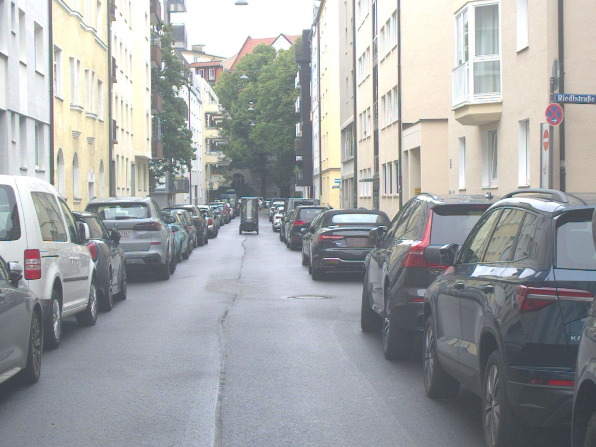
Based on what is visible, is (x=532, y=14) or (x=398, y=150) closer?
(x=532, y=14)

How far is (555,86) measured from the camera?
25.5 meters

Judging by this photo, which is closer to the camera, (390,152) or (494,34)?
(494,34)

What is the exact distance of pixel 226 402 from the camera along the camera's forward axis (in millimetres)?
10197

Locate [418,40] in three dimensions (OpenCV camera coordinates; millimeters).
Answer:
(4282, -6433, 47441)

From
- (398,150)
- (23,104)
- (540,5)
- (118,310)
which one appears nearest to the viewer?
(118,310)

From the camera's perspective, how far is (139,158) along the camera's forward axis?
67.4 m

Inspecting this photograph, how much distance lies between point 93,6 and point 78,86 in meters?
4.12

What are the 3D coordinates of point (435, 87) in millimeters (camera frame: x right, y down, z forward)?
(4879, -4804, 47458)

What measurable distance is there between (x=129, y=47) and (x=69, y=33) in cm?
1982

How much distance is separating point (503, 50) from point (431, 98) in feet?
57.0

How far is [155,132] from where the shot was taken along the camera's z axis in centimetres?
7138

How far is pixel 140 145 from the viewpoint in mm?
66849

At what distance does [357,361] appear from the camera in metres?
13.0

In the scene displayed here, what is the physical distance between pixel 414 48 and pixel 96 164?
487 inches

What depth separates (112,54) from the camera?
5476cm

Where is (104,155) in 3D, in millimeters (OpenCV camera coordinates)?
(-7493, -2606, 51649)

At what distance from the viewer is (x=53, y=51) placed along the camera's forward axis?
39.3 metres

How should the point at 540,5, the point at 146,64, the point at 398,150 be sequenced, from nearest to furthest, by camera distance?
1. the point at 540,5
2. the point at 398,150
3. the point at 146,64

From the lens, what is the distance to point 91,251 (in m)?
15.6

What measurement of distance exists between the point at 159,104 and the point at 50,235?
198 ft

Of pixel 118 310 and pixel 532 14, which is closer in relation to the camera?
pixel 118 310

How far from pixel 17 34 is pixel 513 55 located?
40.7 ft
